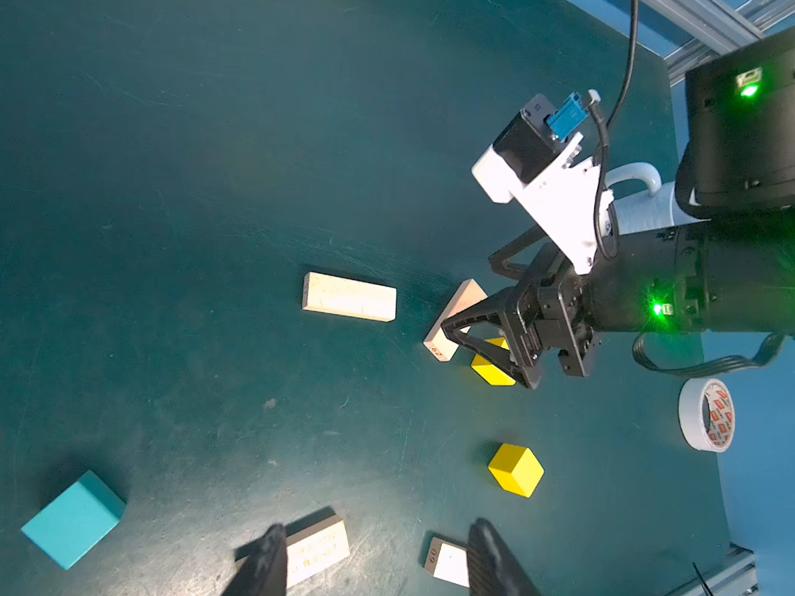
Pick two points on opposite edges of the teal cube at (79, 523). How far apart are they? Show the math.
Physical size: about 3.0 cm
Edge pixels: (56, 498), (96, 542)
Apparent size = sqrt((96 - 56)^2 + (542 - 498)^2) = 59 px
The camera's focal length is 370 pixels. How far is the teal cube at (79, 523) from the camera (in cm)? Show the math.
Depth = focal length * physical size / apparent size = 370 * 3.0 / 59 = 18.8 cm
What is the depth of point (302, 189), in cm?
29.9
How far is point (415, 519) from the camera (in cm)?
31.3
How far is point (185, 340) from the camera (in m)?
0.25
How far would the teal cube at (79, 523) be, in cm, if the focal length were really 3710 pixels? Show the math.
Depth = focal length * physical size / apparent size = 3710 * 3.0 / 59 = 188.6 cm
